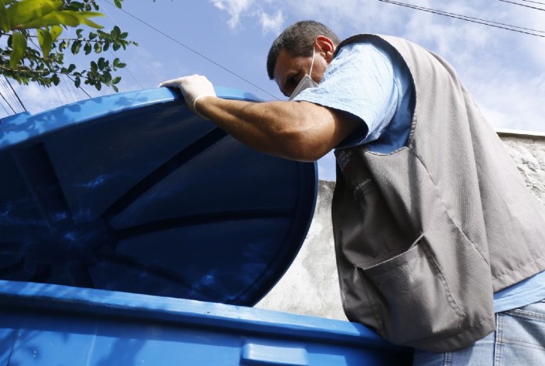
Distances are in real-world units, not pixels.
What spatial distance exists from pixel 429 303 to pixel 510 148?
3.62m

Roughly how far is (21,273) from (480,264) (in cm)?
184

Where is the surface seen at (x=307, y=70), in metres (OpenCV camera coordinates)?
(0.14, -0.45, 2.05)

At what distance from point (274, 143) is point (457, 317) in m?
0.60

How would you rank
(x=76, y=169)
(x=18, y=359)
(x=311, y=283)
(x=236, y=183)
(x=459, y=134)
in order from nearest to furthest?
(x=18, y=359) → (x=459, y=134) → (x=76, y=169) → (x=236, y=183) → (x=311, y=283)

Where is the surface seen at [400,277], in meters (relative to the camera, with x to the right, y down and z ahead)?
(0.31, 0.23, 1.24)

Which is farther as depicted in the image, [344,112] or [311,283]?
[311,283]

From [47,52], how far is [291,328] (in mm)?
803

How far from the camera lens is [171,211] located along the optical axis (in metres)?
2.25

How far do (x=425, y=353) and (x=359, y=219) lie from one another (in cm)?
38

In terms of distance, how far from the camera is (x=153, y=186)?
2.09 metres

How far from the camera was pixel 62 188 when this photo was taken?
1867 mm

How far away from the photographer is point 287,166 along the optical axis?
2.14 metres

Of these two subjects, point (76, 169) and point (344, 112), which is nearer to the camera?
point (344, 112)

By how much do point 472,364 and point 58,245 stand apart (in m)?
1.66

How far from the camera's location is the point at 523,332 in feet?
3.99

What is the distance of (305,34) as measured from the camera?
2.08 meters

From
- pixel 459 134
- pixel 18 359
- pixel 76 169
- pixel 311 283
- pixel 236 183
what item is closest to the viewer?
pixel 18 359

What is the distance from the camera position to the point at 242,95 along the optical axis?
175 cm

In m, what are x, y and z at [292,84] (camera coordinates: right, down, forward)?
(0.08, -0.41, 2.14)

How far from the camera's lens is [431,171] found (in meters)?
1.31

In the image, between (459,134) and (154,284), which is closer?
(459,134)

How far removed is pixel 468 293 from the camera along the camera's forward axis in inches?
47.6
